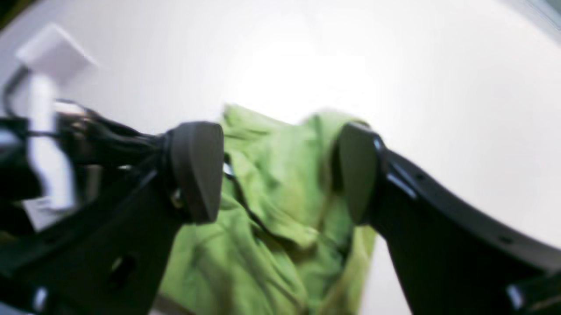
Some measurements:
Q1. Range to point x=417, y=154? Report lengths in millimetres.
A1. 254 millimetres

Q2. How far from the camera would you say point x=13, y=29 is? Report lengths in millimetres.
A2. 333 millimetres

Q3. the depth at point x=110, y=65? Report lengths in millimetres.
A3. 303 millimetres

Q4. How far does point x=479, y=39 lie from the point of view of this shot? Report lengths in millimetres.
A4. 321 millimetres

Q5. What's the camera's distance to point x=94, y=81? Report lengths in millimetres.
A5. 294 millimetres

Q6. Of the two, point x=172, y=61 and point x=112, y=206, which is closest to the camera?
A6. Point x=112, y=206

